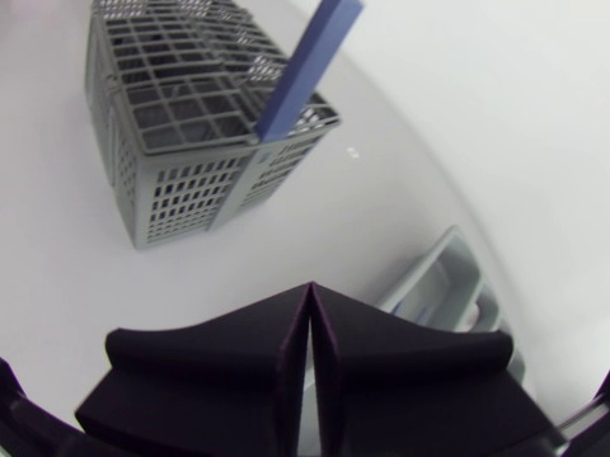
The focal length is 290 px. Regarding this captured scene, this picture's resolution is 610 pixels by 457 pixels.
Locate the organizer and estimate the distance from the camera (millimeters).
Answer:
[446,286], 378 millimeters

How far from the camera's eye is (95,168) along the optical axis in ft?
0.66

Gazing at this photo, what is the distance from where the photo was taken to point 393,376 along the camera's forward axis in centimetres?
3.9

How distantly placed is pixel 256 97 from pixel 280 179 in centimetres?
8.7

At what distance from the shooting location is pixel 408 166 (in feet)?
1.61

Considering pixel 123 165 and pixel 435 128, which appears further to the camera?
pixel 435 128

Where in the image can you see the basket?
(193,140)

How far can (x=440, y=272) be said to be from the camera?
0.39m

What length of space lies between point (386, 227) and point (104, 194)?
0.33 m

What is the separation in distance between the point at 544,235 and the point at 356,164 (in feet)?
1.52

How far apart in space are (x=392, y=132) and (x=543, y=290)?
0.52 metres

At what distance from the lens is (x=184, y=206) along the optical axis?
0.18 meters

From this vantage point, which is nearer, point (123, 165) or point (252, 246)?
point (123, 165)

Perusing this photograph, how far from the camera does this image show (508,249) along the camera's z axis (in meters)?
0.54

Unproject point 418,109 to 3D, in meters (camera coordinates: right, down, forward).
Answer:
(0.253, -0.263, 0.570)

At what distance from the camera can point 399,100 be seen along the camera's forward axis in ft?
1.93

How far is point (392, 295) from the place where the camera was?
24.9 cm

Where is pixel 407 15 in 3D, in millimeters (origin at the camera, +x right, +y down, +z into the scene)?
(225, -471, 484)
